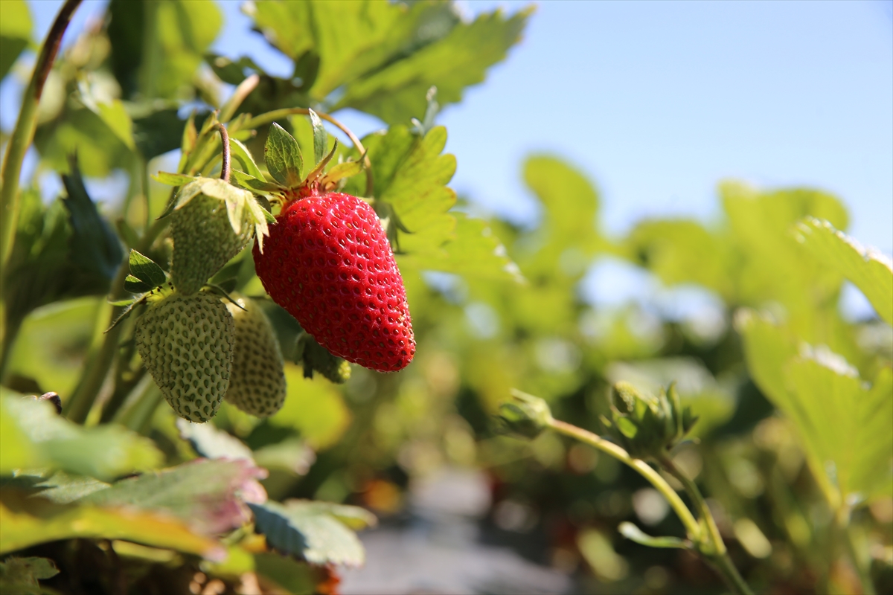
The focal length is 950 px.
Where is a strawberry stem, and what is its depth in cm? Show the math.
Location: (329, 120)
Endpoints: (255, 116), (371, 162)
Apparent size = √((371 - 255)² + (162 - 116)²) = 125 px
Real size ≈ 2.8 cm
Depth = focal length · real size / apparent size = 950 · 2.8 / 125 = 21.3 cm
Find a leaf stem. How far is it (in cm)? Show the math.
Location: (109, 340)
Endpoints: (75, 420), (155, 220)
Apparent size = √((155 - 75)² + (420 - 220)²) = 215 px
Real size ≈ 5.2 cm
Depth = focal length · real size / apparent size = 950 · 5.2 / 215 = 23.0 cm
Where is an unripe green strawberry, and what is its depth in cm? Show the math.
Location: (188, 352)
Endpoints: (177, 293), (202, 422)
Apparent size = √((202 - 177)² + (422 - 293)²) = 131 px
Real size ≈ 2.6 cm
Depth = focal length · real size / apparent size = 950 · 2.6 / 131 = 18.9 cm
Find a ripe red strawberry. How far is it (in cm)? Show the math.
Location: (338, 280)
Endpoints: (286, 202), (399, 368)
Apparent size = √((399 - 286)² + (368 - 202)²) = 201 px
Real size ≈ 4.2 cm
Depth = focal length · real size / apparent size = 950 · 4.2 / 201 = 19.9 cm
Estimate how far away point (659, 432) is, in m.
0.219
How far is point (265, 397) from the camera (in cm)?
21.6
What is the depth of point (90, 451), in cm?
14.6
